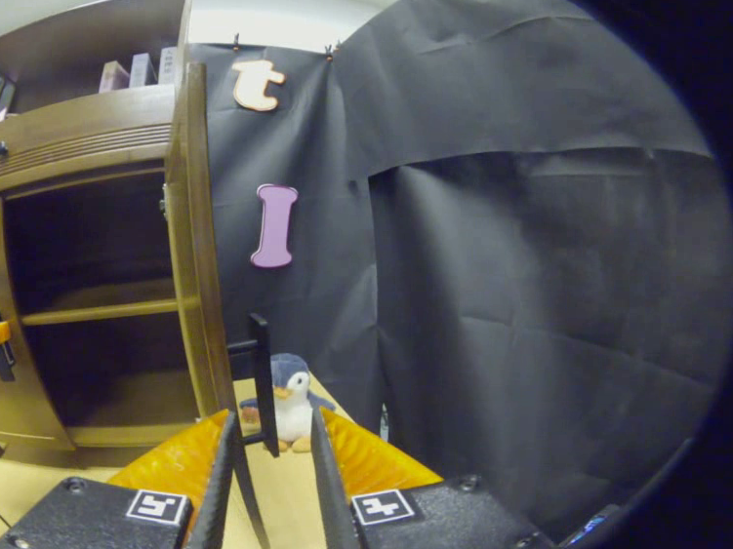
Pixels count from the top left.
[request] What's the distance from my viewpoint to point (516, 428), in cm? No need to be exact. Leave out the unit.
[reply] 55
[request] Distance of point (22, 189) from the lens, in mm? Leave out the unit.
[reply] 204
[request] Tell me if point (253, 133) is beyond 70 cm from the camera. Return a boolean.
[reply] True
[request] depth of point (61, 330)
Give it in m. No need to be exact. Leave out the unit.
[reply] 0.47
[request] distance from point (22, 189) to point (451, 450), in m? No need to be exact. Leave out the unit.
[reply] 1.08
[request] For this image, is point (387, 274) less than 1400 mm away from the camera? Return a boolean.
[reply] True
